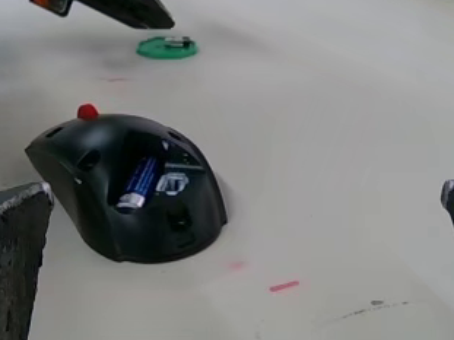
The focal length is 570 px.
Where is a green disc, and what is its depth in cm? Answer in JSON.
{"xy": [159, 47], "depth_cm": 43.8}
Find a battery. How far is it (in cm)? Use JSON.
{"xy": [143, 178], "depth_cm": 22.2}
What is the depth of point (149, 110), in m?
0.337
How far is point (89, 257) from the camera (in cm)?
21.4
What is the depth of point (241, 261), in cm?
21.2
